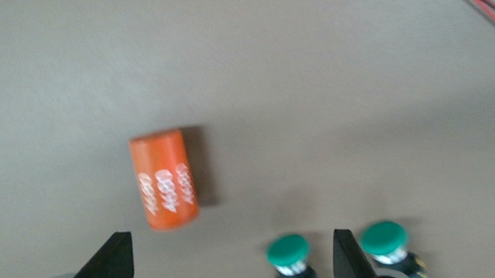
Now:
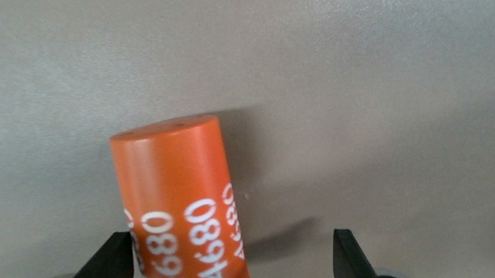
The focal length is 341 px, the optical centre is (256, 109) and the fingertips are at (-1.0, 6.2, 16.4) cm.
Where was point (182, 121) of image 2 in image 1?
[163, 131]
